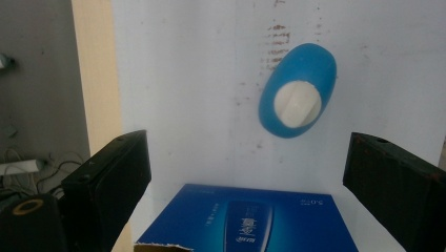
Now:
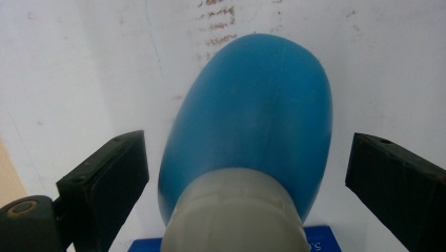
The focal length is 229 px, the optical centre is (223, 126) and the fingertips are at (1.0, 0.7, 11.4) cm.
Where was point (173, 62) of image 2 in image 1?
[244, 61]
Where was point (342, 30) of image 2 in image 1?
[356, 57]
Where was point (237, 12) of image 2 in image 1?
[291, 36]
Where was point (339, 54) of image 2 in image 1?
[353, 71]
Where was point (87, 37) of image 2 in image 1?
[194, 37]
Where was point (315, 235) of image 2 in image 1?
[319, 197]
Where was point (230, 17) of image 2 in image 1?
[286, 38]
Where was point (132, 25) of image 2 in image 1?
[224, 35]
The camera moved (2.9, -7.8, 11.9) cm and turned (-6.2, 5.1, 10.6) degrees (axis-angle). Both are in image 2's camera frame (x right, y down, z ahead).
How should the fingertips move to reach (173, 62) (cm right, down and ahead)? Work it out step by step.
In image 1: (244, 61)
Lens distortion: small
With the camera's turn undone = (244, 61) rotated by (6.2, -5.1, -10.6) degrees = (209, 33)
Disparity in x = 209 - 173 = 36 px
Pixels from centre = 209 - 223 = -14 px
Depth = (focal length * move right - pixels from centre * move ahead) / disparity = (229 * 2.9 - (-14) * 11.9) / 36 = (664.1 - (-166.6)) / 36 = 830.7 / 36 = 23.1 cm
Right of the camera = (x - centre x) * depth / focal length = (173 - 223) * 23.1 / 229 = -5.0 cm
Down from the camera = (y - centre y) * depth / focal length = (62 - 126) * 23.1 / 229 = -6.5 cm
From the fingertips = (right, down, depth) - fingertips = (-5.0, -6.5, 23.1) - (1.0, 0.7, 11.4) = (-6.0, -7.2, 11.7) cm
If I closed now, would that point be between the fingertips? no
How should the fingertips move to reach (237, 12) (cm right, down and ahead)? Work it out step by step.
In image 1: (291, 36)
Lens distortion: small
With the camera's turn undone = (291, 36) rotated by (6.2, -5.1, -10.6) degrees = (252, -1)
Disparity in x = 252 - 237 = 15 px
Pixels from centre = 252 - 223 = 29 px
Depth = (focal length * move right - pixels from centre * move ahead) / disparity = (229 * 2.9 - 29 * 11.9) / 15 = (664.1 - 345.1) / 15 = 319 / 15 = 21.3 cm
Right of the camera = (x - centre x) * depth / focal length = (237 - 223) * 21.3 / 229 = 1.3 cm
Down from the camera = (y - centre y) * depth / focal length = (12 - 126) * 21.3 / 229 = -10.6 cm
From the fingertips = (right, down, depth) - fingertips = (1.3, -10.6, 21.3) - (1.0, 0.7, 11.4) = (0.3, -11.3, 9.9) cm
If I closed now, would that point be between the fingertips? no
